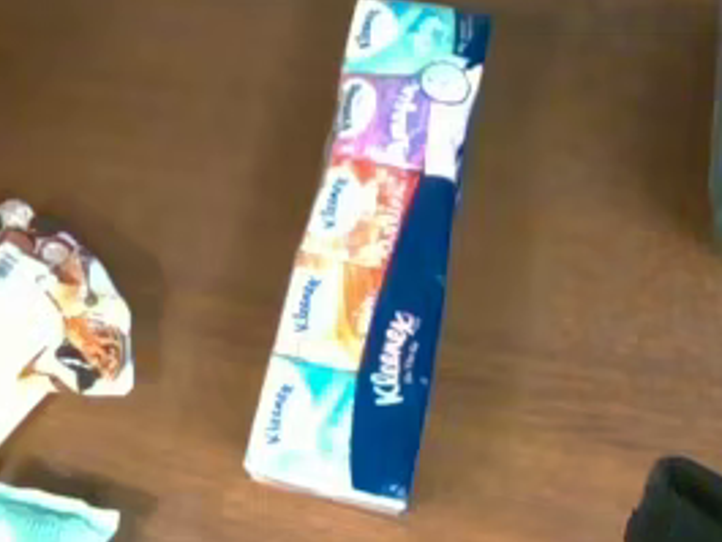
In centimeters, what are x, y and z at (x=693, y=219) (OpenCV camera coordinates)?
(17.2, -2.9, 50.2)

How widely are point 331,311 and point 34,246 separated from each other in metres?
0.170

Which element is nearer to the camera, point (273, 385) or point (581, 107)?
point (273, 385)

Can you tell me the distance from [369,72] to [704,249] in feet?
0.643

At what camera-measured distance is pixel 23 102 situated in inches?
21.53

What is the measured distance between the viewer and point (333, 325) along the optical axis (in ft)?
1.394

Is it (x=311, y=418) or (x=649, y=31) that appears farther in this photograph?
(x=649, y=31)

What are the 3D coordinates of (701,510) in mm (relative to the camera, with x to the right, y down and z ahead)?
(30, 21, 87)

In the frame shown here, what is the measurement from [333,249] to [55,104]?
232mm

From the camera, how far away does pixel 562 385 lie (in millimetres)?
469

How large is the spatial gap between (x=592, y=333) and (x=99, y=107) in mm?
318

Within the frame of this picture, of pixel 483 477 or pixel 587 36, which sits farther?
pixel 587 36

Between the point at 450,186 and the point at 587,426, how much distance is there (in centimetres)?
13.4

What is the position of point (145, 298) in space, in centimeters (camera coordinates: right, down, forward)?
(-12.2, 1.6, 49.2)

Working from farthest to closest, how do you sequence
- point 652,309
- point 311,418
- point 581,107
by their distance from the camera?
point 581,107
point 652,309
point 311,418

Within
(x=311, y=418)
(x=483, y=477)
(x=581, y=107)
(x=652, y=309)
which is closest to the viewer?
(x=311, y=418)

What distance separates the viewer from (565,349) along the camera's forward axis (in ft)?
1.562

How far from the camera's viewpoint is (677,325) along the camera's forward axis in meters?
0.480

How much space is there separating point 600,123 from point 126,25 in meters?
0.303

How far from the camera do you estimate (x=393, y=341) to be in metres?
0.422

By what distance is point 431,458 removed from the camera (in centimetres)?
45.6

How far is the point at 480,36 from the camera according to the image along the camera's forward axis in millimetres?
485

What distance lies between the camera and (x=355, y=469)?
0.402 m
